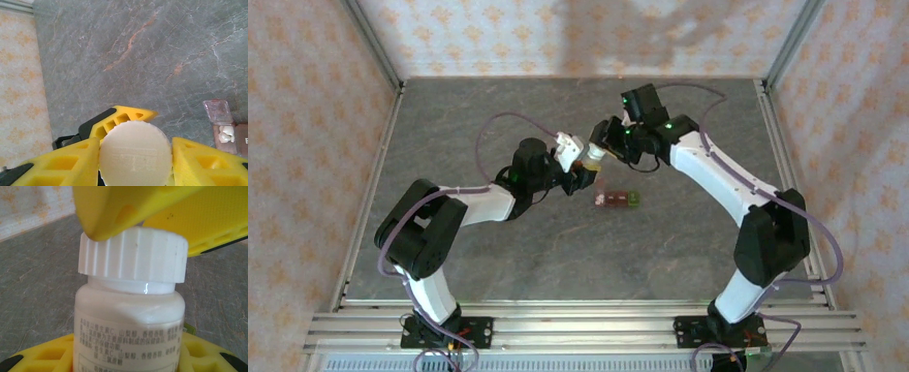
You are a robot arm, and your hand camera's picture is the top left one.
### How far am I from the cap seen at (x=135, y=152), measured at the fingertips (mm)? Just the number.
6

